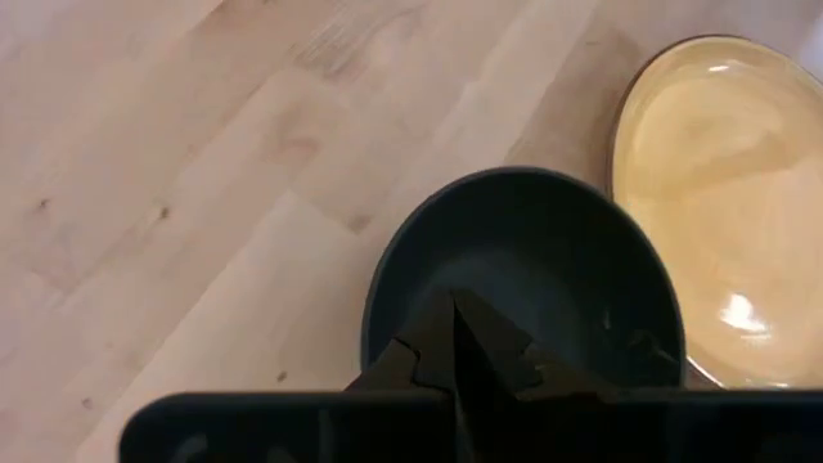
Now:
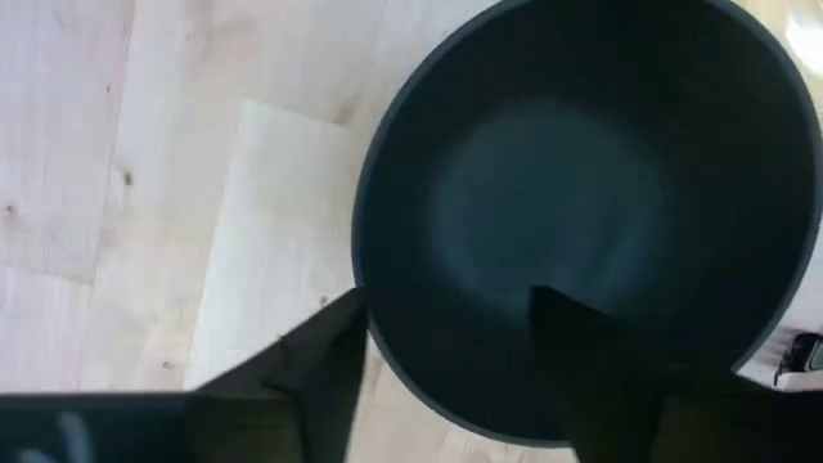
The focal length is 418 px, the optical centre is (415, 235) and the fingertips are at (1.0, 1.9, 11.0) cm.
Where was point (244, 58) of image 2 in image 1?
[299, 164]
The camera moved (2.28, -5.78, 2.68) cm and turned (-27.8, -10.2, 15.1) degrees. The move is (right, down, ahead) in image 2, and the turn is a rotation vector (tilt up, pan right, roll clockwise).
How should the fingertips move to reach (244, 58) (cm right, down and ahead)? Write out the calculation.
Same point in image 1: (299, 164)
Lens distortion: small
Corrected for the turn = (299, 164) rotated by (27.8, 10.2, -15.1) degrees = (314, -41)
Disparity in y = -41 - 58 = -99 px
Pixels from centre = -41 - 235 = -276 px
Depth = (focal length · move down - pixels from centre · move ahead) / disparity = (418 · (-5.78) - (-276) · 2.68) / (-99) = (-2416.04 - (-739.68)) / (-99) = -1676.36 / (-99) = 16.9 cm
Right of the camera = (x - centre x) · depth / focal length = (244 - 415) · 16.9 / 418 = -6.9 cm
Down from the camera = (y - centre y) · depth / focal length = (58 - 235) · 16.9 / 418 = -7.2 cm
From the fingertips = (right, down, depth) - fingertips = (-6.9, -7.2, 16.9) - (1.0, 1.9, 11.0) = (-7.9, -9.1, 5.9) cm
Is that point where the fingertips would close? no
